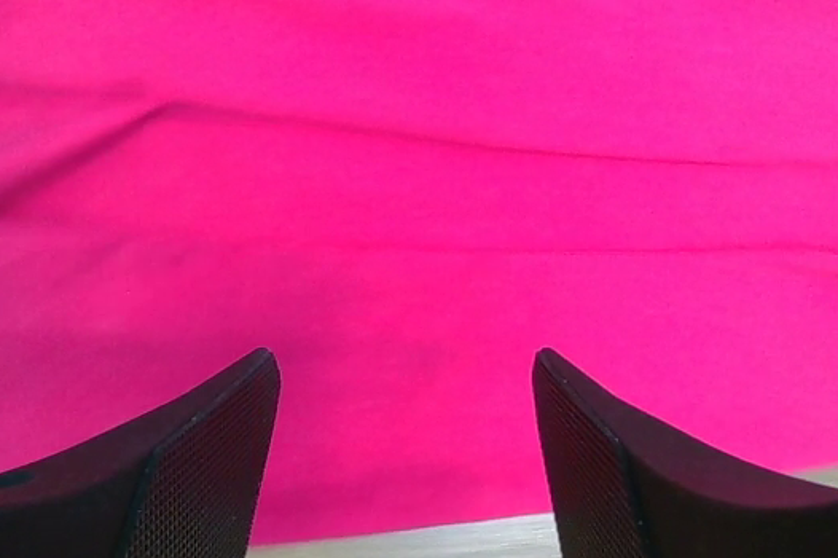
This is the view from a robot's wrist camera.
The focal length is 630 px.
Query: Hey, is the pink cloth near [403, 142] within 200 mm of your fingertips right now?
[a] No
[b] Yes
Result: b
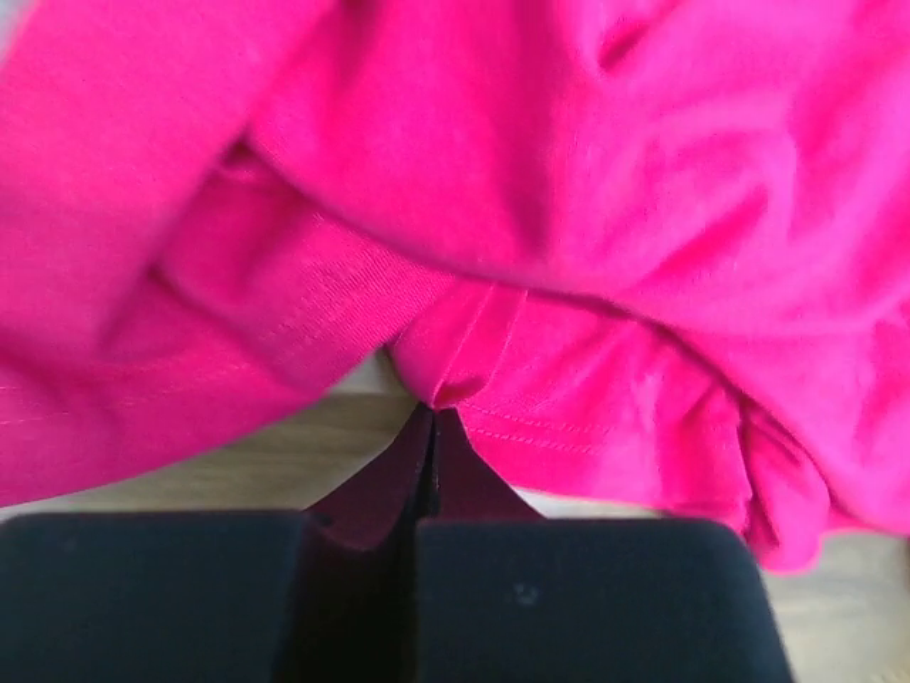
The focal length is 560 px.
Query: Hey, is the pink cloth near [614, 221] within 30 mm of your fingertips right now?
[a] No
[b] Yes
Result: a
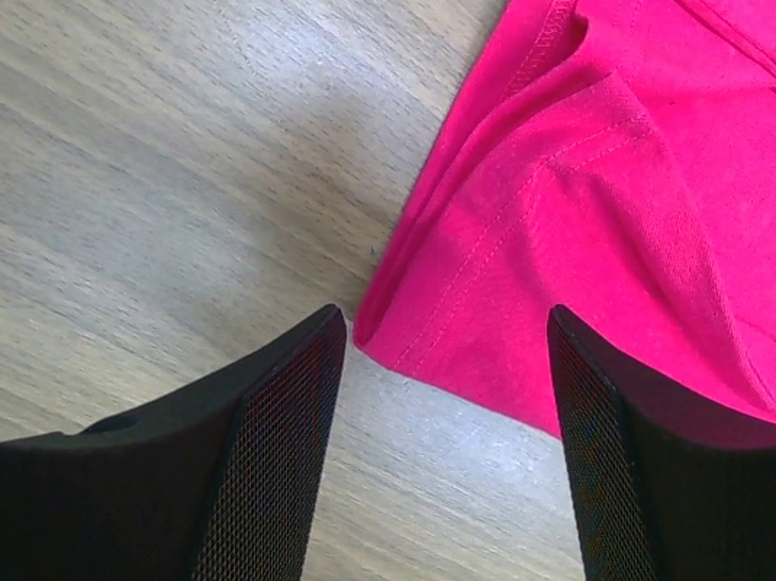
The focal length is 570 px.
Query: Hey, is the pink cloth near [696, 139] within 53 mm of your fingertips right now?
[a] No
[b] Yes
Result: a
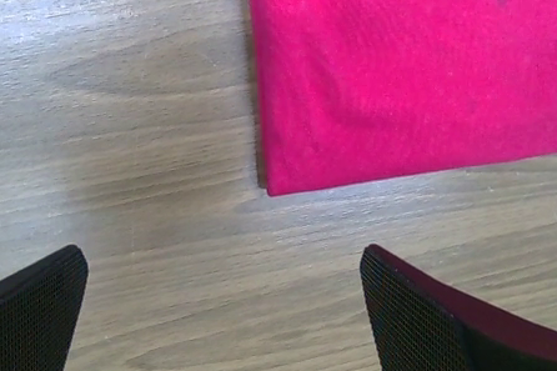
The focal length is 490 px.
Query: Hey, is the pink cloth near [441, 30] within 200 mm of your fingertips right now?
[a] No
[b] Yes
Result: b
